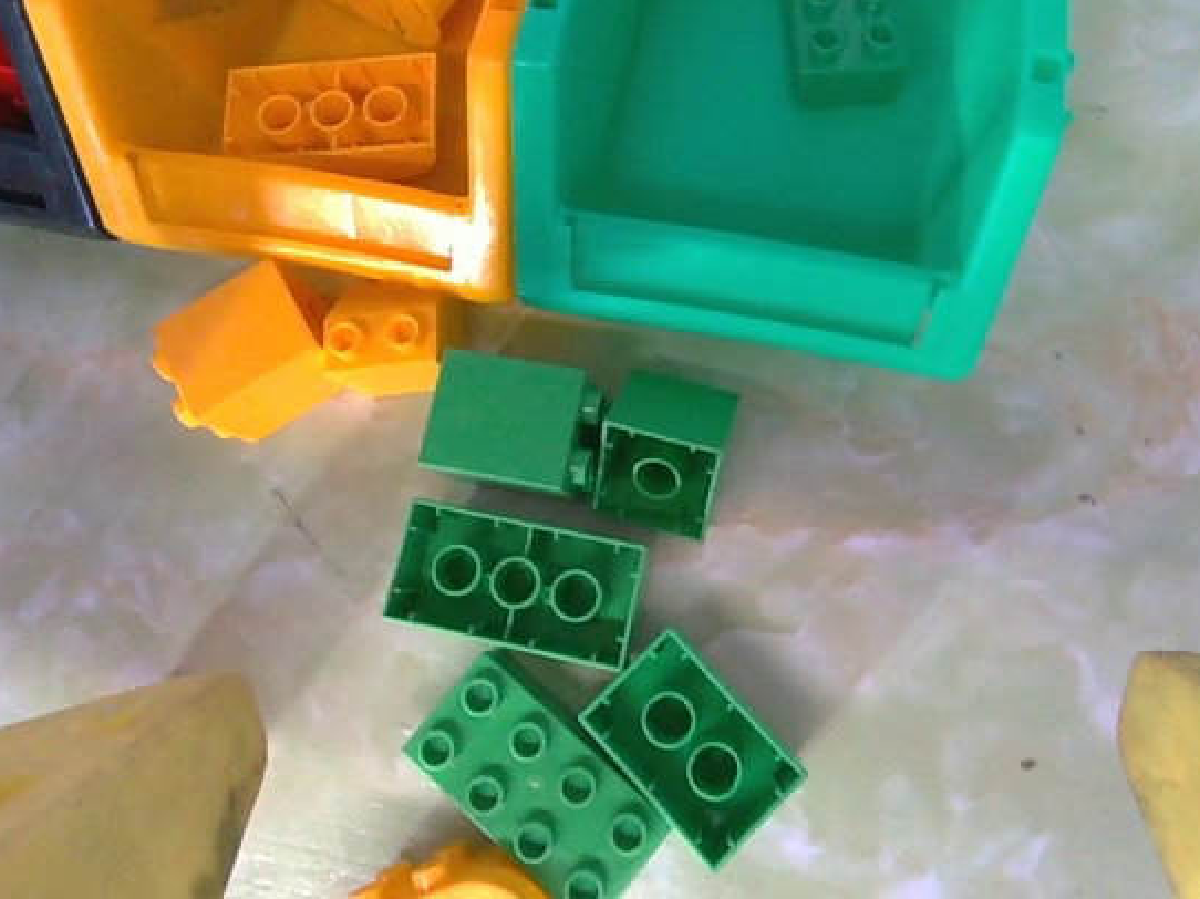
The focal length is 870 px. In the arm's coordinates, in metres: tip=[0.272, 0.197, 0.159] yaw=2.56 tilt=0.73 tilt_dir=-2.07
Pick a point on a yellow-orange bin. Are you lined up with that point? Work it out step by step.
Yellow-orange bin: pixel (291, 58)
Going straight down, the gripper lands at: (729, 657)
Gap right in the image: about -0.137 m
Gap up in the image: about 0.194 m
Image right, in the arm's axes = (cos(yaw), sin(yaw)) = (cos(2.56), sin(2.56)) = (-0.836, 0.549)
Image up, in the arm's axes = (-sin(yaw), cos(yaw)) = (-0.549, -0.836)
Move = gap right * image right + gap up * image up = -0.137 * (-0.836, 0.549) + 0.194 * (-0.549, -0.836) = (0.008, -0.237) m
Target = tip + move = (0.272, 0.197) + (0.008, -0.237) = (0.280, -0.040) m
Distance to move = sqrt(0.008^2 + (-0.237)^2) = 0.237 m
Lined up (within 0.02 m)? 0.237 >= 0.02, so no
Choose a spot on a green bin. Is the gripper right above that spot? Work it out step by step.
Green bin: pixel (802, 102)
Going straight down, the gripper lands at: (729, 657)
Gap right in the image: about 0.030 m
Gap up in the image: about 0.163 m
Image right, in the arm's axes = (cos(yaw), sin(yaw)) = (cos(2.56), sin(2.56)) = (-0.836, 0.549)
Image up, in the arm's axes = (-sin(yaw), cos(yaw)) = (-0.549, -0.836)
Move = gap right * image right + gap up * image up = 0.030 * (-0.836, 0.549) + 0.163 * (-0.549, -0.836) = (-0.115, -0.120) m
Target = tip + move = (0.272, 0.197) + (-0.115, -0.120) = (0.157, 0.077) m
Distance to move = sqrt((-0.115)^2 + (-0.120)^2) = 0.166 m
Lined up (within 0.02 m)? 0.166 >= 0.02, so no
